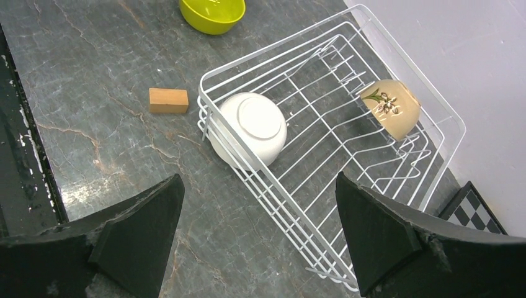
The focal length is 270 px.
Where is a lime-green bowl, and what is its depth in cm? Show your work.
Location: (214, 23)
Opposite edges: (184, 17), (241, 17)
Size in pixels = 241 − 184 = 57 px
Physical size ≈ 9.3 cm
Depth = focal length × physical size ÷ size in pixels = 270 × 9.3 ÷ 57 = 44.1 cm
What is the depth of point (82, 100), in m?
0.336
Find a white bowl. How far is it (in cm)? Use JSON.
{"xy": [252, 114], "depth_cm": 34.1}
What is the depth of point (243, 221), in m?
0.365
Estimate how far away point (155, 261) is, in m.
0.109
